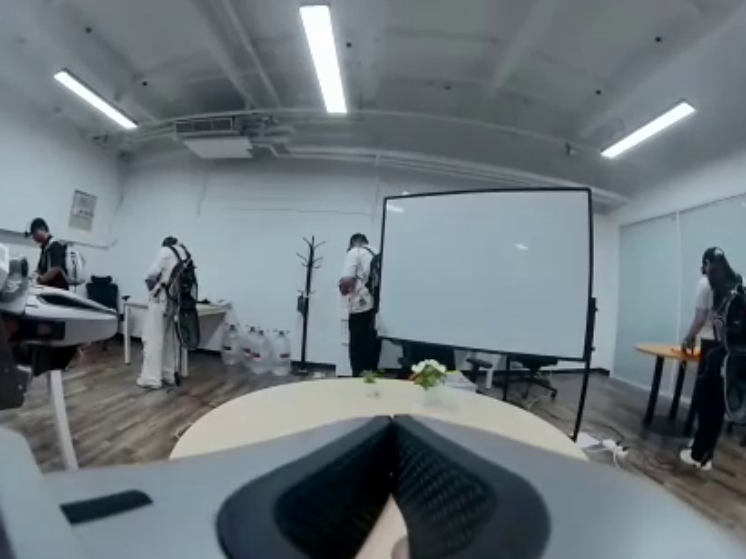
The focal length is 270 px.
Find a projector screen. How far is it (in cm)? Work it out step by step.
Position in the image: (485, 271)
Edge pixels: (382, 278), (592, 278)
Size in the image = 592 - 382 = 210 px
Actual size ≈ 116.7 cm
Distance = focal length · actual size / size in the image = 270 · 116.7 / 210 = 150.0 cm
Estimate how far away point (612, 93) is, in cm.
250.5
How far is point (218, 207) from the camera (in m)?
3.597
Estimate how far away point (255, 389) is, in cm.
259.0
